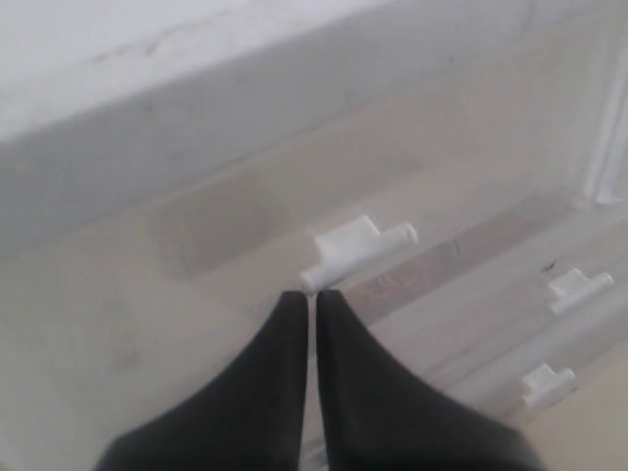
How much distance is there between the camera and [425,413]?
65 millimetres

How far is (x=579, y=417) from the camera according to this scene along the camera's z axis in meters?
0.265

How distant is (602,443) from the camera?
253mm

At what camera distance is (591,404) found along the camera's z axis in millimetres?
269

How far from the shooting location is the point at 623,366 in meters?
0.281

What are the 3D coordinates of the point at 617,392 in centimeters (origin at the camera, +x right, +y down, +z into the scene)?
(17.0, 9.9, 27.1)

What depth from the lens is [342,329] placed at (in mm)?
94

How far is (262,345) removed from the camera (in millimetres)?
90

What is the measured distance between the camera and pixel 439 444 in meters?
0.058

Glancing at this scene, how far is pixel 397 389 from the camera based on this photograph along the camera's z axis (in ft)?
0.237
